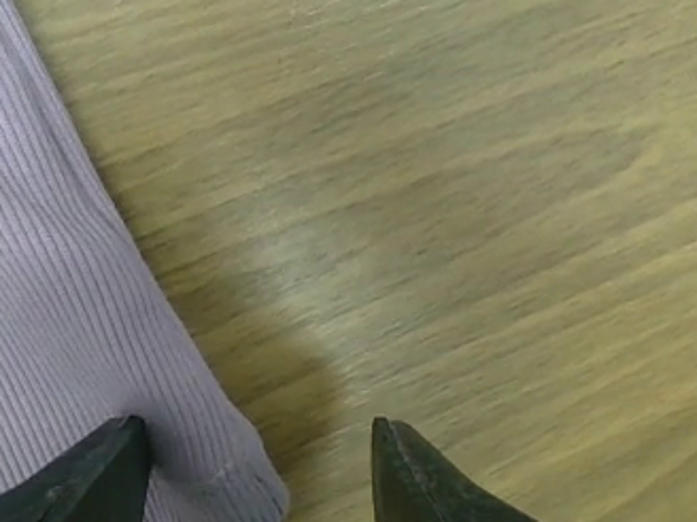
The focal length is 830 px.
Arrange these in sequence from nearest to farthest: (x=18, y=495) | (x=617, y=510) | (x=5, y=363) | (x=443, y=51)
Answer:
1. (x=18, y=495)
2. (x=5, y=363)
3. (x=443, y=51)
4. (x=617, y=510)

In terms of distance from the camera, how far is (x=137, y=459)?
13.6 cm

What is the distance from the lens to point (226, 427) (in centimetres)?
15.0

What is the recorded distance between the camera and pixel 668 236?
0.183 m

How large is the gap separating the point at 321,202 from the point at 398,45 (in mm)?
32

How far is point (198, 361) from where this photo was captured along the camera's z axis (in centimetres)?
15.0

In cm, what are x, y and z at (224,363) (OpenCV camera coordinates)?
(-2.4, 2.0, 15.7)

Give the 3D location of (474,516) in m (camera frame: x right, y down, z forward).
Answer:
(0.015, 0.030, 0.095)

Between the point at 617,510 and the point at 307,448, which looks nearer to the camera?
the point at 307,448

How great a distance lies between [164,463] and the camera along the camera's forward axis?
0.492 ft

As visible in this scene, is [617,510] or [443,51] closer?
[443,51]

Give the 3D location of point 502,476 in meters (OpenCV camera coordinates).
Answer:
(0.034, 0.047, 0.181)

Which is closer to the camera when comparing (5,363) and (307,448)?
(5,363)

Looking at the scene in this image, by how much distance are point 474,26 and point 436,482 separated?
9.1cm

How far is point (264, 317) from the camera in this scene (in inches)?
6.20

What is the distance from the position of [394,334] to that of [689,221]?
70 millimetres

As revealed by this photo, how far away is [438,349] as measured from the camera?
0.170 m

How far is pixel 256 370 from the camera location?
15.9 cm

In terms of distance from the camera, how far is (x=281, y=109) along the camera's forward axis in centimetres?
15.2

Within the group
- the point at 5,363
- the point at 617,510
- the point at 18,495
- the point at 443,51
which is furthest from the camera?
the point at 617,510

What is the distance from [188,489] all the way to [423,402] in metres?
0.052

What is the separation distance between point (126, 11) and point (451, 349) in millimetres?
89
